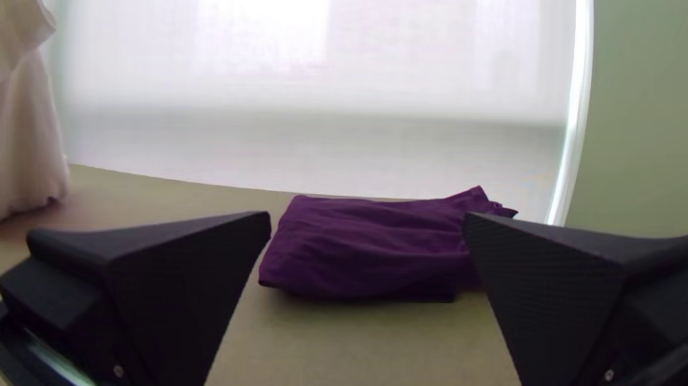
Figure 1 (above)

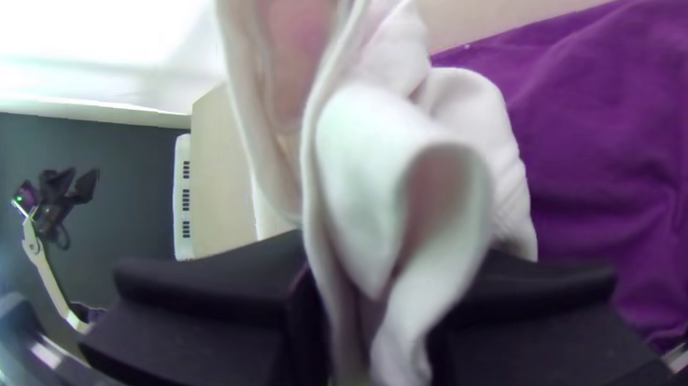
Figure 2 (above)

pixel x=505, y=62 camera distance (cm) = 15
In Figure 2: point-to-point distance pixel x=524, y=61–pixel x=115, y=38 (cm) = 74
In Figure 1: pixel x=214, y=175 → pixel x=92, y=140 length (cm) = 38
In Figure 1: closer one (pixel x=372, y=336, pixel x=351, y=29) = pixel x=372, y=336
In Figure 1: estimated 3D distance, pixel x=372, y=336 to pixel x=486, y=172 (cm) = 52
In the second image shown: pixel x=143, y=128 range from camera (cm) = 163
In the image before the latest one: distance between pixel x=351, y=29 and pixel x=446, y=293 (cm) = 49
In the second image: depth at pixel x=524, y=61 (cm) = 15
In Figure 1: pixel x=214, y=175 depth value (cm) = 66
